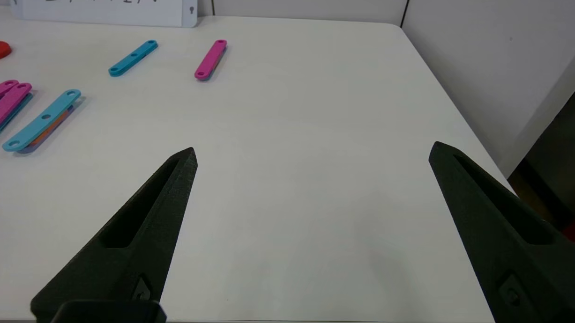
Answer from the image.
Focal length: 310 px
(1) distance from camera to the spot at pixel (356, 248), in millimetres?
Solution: 247
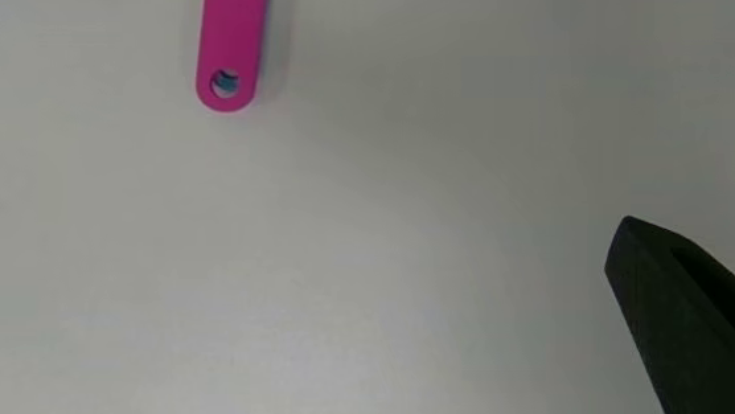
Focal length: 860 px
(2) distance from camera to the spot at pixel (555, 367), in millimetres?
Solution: 287
